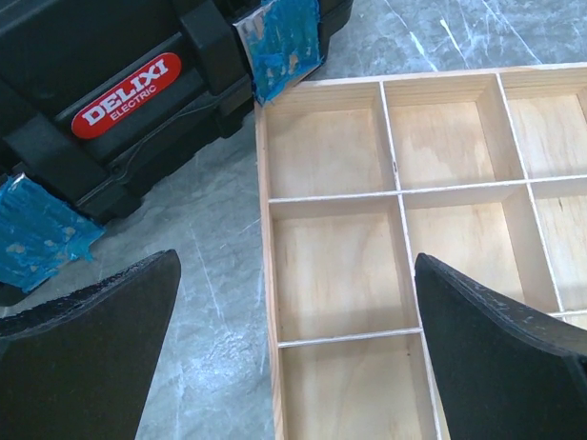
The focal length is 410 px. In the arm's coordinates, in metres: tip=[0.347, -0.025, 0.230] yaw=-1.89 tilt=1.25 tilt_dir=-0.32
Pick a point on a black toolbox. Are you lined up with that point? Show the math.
Black toolbox: at (26, 49)
Going straight down, the gripper lands at: (302, 323)
Gap right in the picture ≈ -0.132 m
Gap up in the picture ≈ 0.106 m
Picture right, in the arm's axes = (cos(yaw), sin(yaw)) = (cos(-1.89), sin(-1.89)) = (-0.314, -0.949)
Picture up, in the arm's axes = (-sin(yaw), cos(yaw)) = (0.949, -0.314)
Move = gap right · picture right + gap up · picture up = -0.132 · (-0.314, -0.949) + 0.106 · (0.949, -0.314) = (0.142, 0.092) m
Goal = tip + move = (0.347, -0.025) + (0.142, 0.092) = (0.489, 0.067) m
Length of the move = √(0.142² + 0.092²) = 0.169 m
Lined up (within 0.02 m)? 0.169 ≥ 0.02, so no
